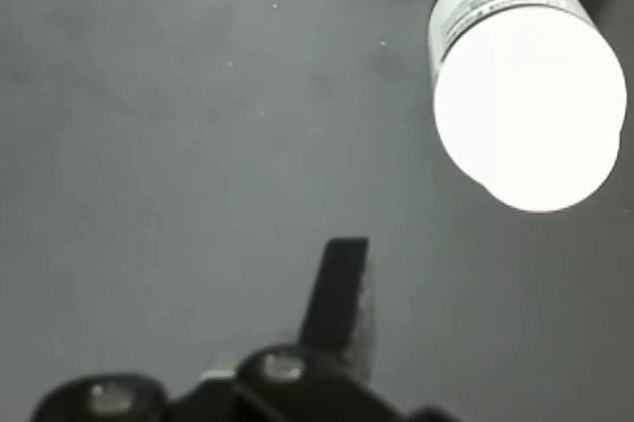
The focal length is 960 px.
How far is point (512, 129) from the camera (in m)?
0.262
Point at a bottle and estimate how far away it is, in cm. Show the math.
Pixel: (531, 101)
Edges: (432, 93), (624, 76)
Size in pixels = sqrt((624 - 432)**2 + (93 - 76)**2) = 193 px
Actual size ~ 5.5 cm
Distance from the camera = focal length * actual size / size in pixels = 960 * 5.5 / 193 = 27.4 cm
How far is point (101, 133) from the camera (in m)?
0.353
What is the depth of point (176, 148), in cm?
35.8
